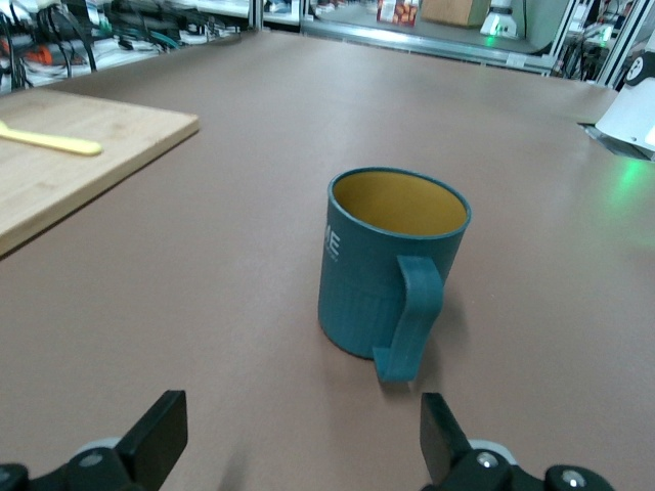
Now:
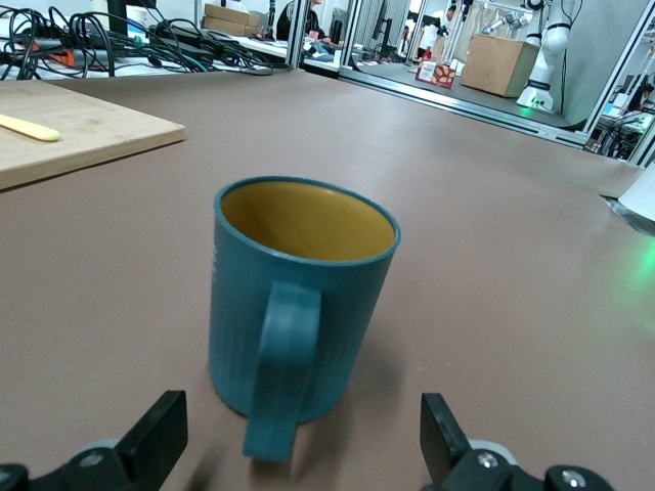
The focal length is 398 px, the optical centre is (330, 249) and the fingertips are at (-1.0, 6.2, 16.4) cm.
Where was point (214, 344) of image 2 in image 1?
[336, 309]
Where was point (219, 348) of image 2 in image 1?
[343, 311]
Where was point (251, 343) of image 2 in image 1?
[374, 303]
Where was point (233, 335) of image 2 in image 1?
[359, 299]
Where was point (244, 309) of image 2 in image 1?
[369, 278]
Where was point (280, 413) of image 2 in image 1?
[415, 344]
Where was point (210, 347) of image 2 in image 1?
[324, 311]
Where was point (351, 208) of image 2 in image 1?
[428, 189]
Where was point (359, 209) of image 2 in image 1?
[434, 189]
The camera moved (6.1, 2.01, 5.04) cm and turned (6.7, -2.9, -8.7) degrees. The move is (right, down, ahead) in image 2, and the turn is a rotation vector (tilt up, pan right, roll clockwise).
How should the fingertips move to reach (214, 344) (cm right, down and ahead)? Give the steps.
Same point in image 1: (336, 309)
Lens distortion: small
Without the rotation = (336, 309) rotated by (-6.7, 2.9, 8.7) degrees = (344, 359)
Shift in x = 344 - 214 = 130 px
Pixels from centre = 344 - 330 = 14 px
Depth = (focal length × move right - pixels from centre × move ahead) / shift = (398 × 6.1 - 14 × 5.04) / 130 = (2427.8 - 70.56) / 130 = 2357.24 / 130 = 18.1 cm
Right of the camera = (x - centre x) × depth / focal length = (214 - 330) × 18.1 / 398 = -5.3 cm
Down from the camera = (y - centre y) × depth / focal length = (344 - 249) × 18.1 / 398 = 4.3 cm
Offset = (right, down, depth) - fingertips = (-5.3, 4.3, 18.1) - (-1.0, 6.2, 16.4) = (-4.3, -1.9, 1.7) cm
Between the fingers? no
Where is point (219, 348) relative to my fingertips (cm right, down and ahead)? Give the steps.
Same point in image 1: (343, 311)
Lens distortion: small
Without the rotation = (343, 311) rotated by (-6.7, 2.9, 8.7) degrees = (350, 363)
Shift in x = 350 - 219 = 131 px
Pixels from centre = 350 - 330 = 20 px
Depth = (focal length × move right - pixels from centre × move ahead) / shift = (398 × 6.1 - 20 × 5.04) / 131 = (2427.8 - 100.8) / 131 = 2327 / 131 = 17.8 cm
Right of the camera = (x - centre x) × depth / focal length = (219 - 330) × 17.8 / 398 = -5.0 cm
Down from the camera = (y - centre y) × depth / focal length = (348 - 249) × 17.8 / 398 = 4.4 cm
Offset = (right, down, depth) - fingertips = (-5.0, 4.4, 17.8) - (-1.0, 6.2, 16.4) = (-4.0, -1.8, 1.4) cm
Between the fingers? no
